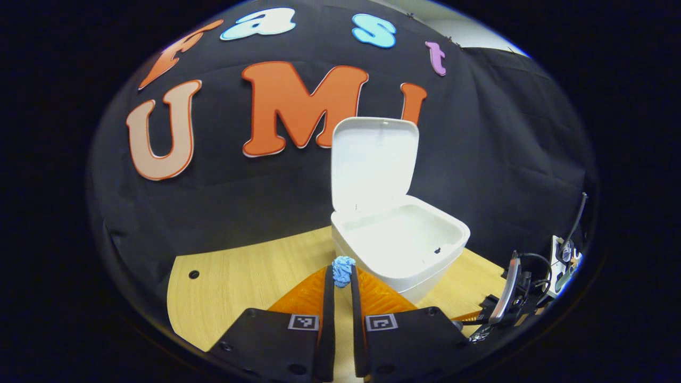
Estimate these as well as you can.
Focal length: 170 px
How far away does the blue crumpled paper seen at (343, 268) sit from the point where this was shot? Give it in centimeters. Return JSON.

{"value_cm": 12.0}

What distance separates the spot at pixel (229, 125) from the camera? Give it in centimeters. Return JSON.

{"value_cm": 34.5}

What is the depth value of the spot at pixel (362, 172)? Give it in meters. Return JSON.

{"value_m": 0.314}

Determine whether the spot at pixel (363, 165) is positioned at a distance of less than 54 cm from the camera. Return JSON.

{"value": true}

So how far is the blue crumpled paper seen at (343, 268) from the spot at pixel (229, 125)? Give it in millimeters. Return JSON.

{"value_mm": 460}

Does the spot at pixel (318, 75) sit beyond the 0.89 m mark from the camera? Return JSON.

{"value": false}

